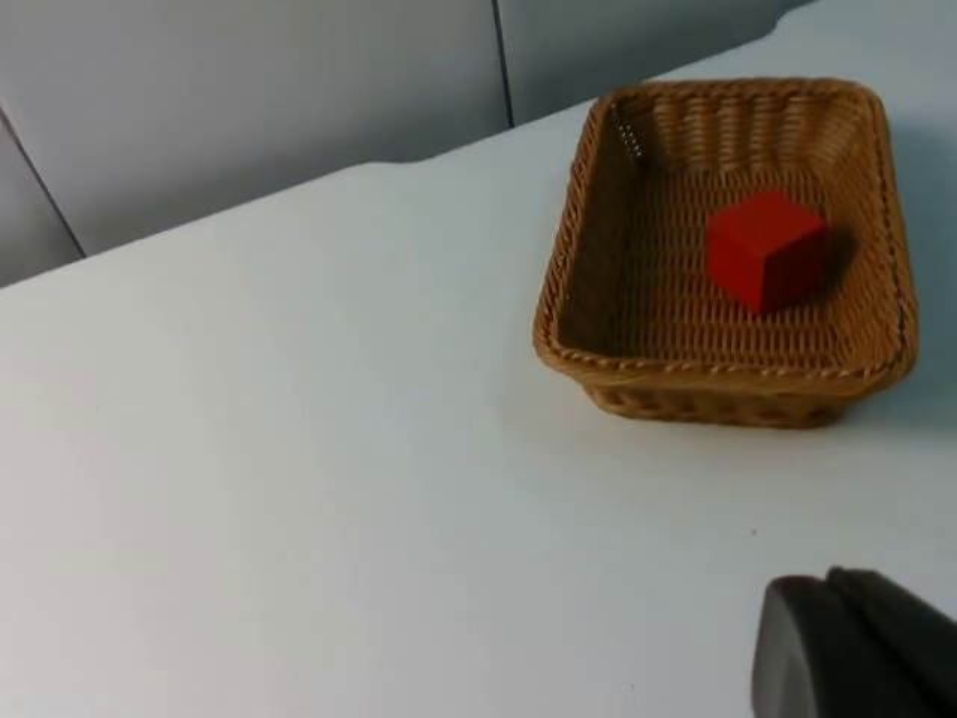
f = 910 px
Want the cube @ column 764, row 250 farther from the image centre? Push it from which side, left or right?
left
Suppose a drawer is sized exactly for the cube @ column 764, row 250. Could the basket @ column 658, row 277 go in it?
no
